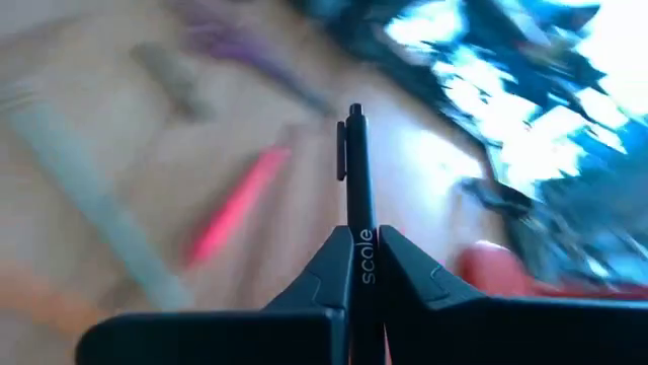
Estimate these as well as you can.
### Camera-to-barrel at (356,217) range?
10.2 centimeters

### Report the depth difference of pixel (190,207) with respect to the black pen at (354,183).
13.0 centimeters

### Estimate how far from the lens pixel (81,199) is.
20.2 centimeters

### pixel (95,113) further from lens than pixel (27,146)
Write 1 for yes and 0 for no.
1

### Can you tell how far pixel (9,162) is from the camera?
19.0 centimeters

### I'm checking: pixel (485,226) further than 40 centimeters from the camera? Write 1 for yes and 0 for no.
1

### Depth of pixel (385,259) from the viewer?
8.3 centimeters

